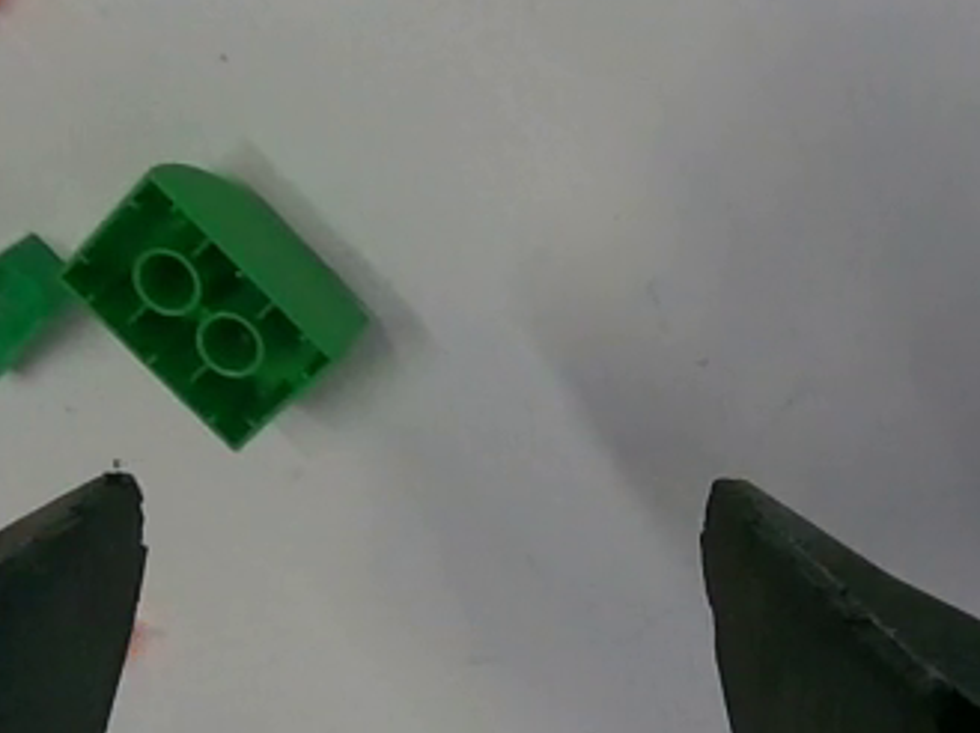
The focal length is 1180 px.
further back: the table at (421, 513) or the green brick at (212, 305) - The table
